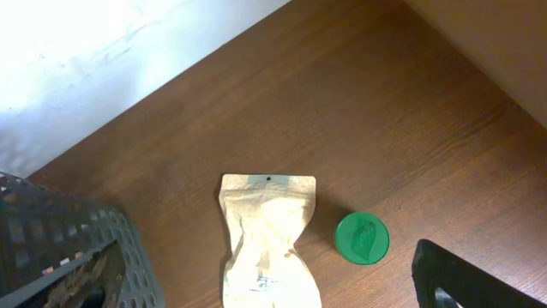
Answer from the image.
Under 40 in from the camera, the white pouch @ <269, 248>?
Yes.

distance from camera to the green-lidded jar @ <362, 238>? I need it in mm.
349 mm.

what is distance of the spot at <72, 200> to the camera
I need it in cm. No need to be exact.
36 cm.

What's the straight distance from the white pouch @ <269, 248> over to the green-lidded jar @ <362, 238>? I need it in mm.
134 mm.

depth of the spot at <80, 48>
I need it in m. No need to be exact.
0.42 m.

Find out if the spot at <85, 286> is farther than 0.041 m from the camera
Yes.

